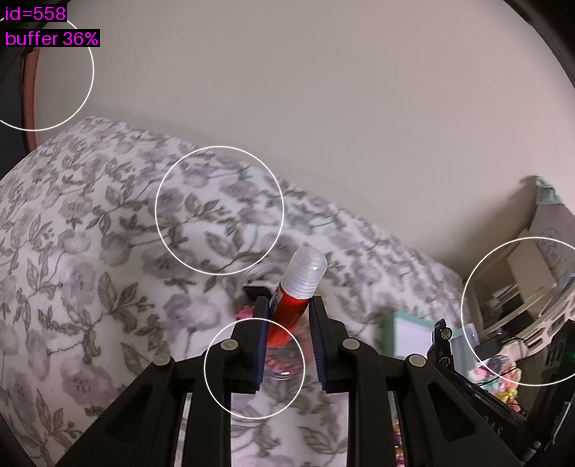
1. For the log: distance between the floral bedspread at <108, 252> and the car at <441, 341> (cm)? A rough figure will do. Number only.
38
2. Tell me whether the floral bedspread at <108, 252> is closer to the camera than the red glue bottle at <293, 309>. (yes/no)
no
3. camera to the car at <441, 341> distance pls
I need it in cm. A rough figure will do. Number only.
15
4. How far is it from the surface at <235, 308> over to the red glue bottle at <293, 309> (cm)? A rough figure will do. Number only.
16
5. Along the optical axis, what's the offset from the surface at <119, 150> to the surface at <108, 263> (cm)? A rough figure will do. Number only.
-12
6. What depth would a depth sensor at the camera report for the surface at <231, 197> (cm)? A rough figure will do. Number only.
36
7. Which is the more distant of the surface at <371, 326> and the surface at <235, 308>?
surface at <371, 326>
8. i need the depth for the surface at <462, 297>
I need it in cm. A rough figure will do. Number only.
47
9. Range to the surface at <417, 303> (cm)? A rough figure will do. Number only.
37
